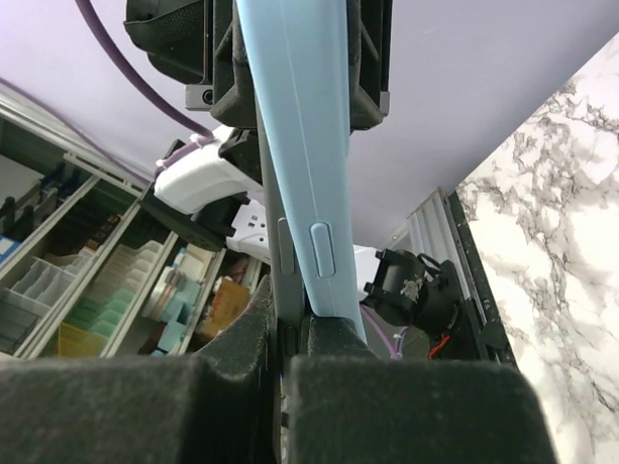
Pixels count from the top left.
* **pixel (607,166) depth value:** 46cm
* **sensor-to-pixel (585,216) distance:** 45cm
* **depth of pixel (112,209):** 262cm
